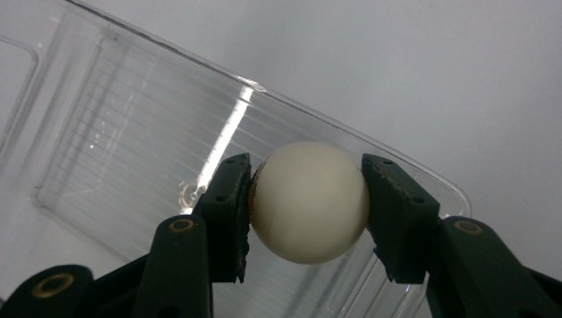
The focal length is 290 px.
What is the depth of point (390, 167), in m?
0.092
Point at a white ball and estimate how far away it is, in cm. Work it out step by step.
Pixel: (308, 200)
Edges: (252, 203), (367, 203)
Size in pixels = 367 − 252 = 115 px
Actual size ≈ 3.6 cm
Distance from the camera = focal length × actual size ÷ size in pixels = 290 × 3.6 ÷ 115 = 9.1 cm
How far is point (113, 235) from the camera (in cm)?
22.3
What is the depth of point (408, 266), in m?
0.075
